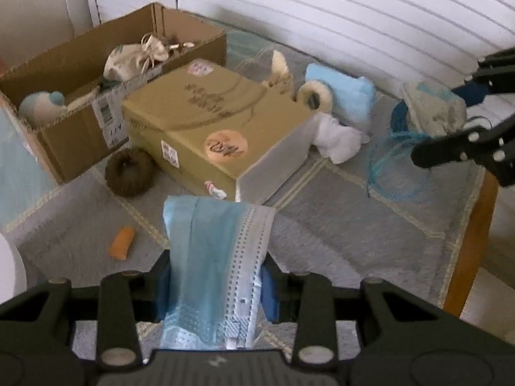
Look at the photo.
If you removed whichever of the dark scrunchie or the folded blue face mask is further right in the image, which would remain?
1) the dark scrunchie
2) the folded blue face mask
1
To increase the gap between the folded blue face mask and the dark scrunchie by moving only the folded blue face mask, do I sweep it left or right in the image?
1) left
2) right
2
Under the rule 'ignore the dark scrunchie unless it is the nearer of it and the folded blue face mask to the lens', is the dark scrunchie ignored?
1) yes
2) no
1
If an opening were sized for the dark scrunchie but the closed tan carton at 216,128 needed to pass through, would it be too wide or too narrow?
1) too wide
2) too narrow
2
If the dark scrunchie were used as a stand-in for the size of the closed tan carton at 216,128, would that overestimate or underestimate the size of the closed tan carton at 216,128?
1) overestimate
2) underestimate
2
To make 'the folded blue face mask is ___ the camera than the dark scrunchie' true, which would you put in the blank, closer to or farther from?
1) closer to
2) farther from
1
